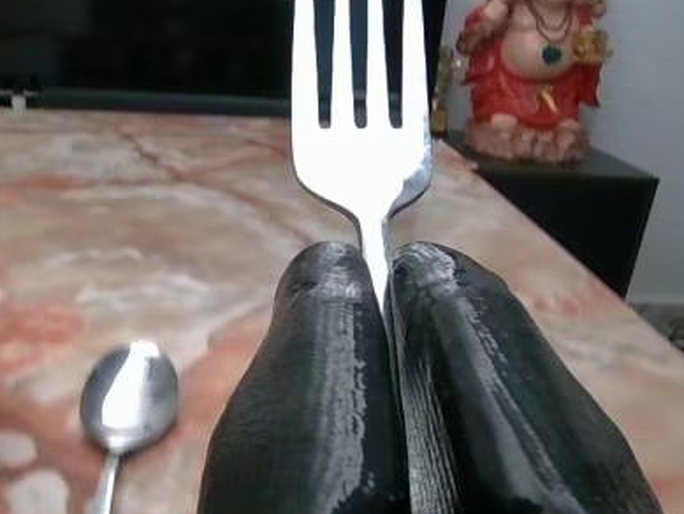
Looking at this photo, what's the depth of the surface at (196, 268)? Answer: 447mm.
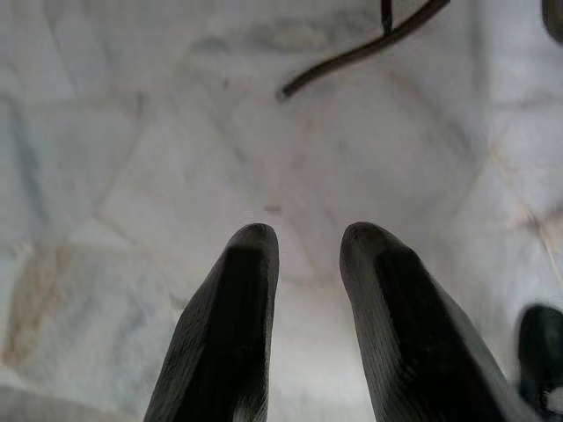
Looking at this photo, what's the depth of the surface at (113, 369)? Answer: 733mm.
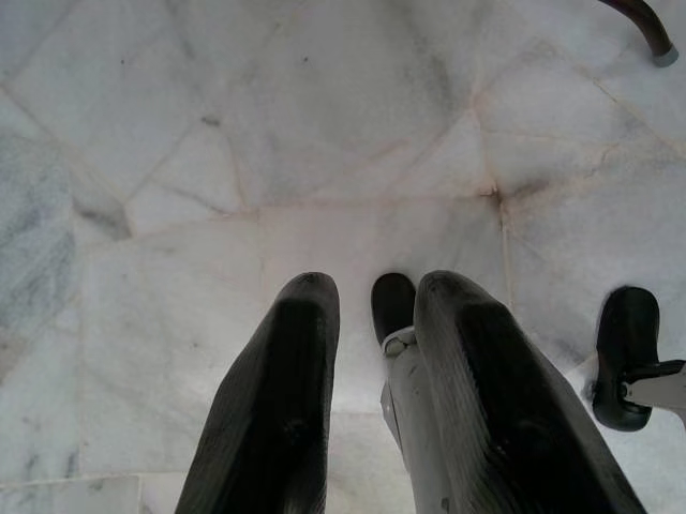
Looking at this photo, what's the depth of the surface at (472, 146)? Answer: 653mm.
